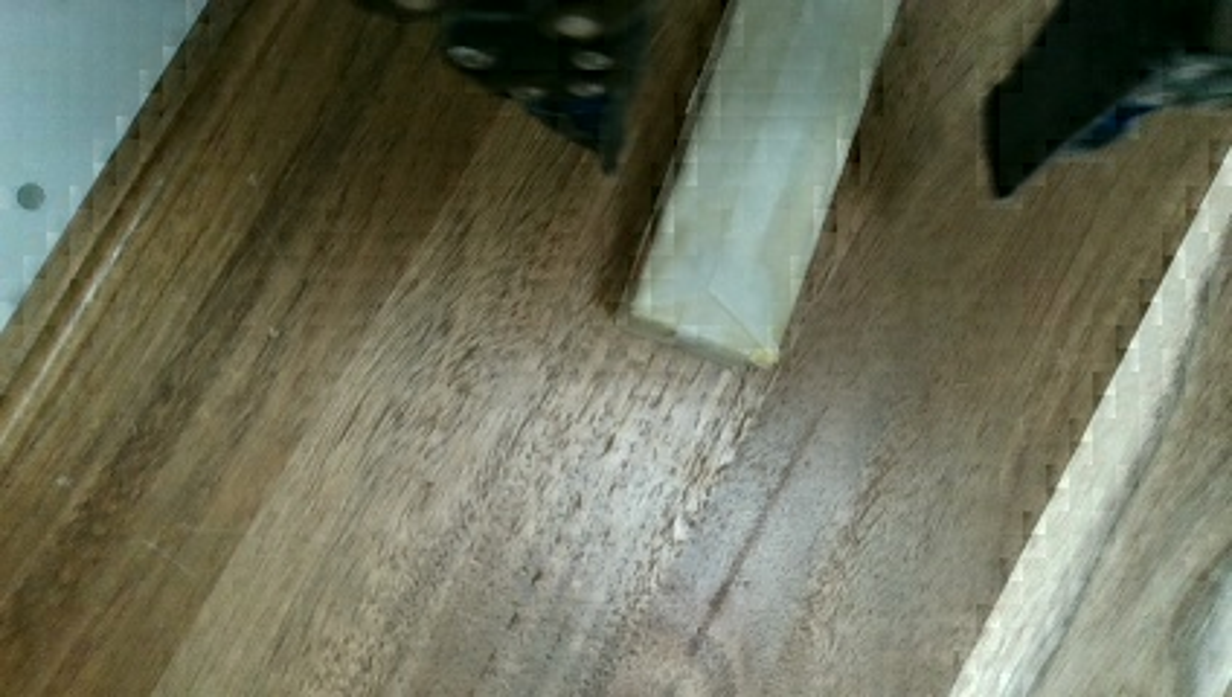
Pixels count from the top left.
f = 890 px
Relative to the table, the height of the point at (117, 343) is 0.0cm.
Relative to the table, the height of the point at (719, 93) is 2.4cm.
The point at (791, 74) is 2.5cm above the table.
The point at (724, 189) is 2.6cm above the table.
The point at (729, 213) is 2.6cm above the table.
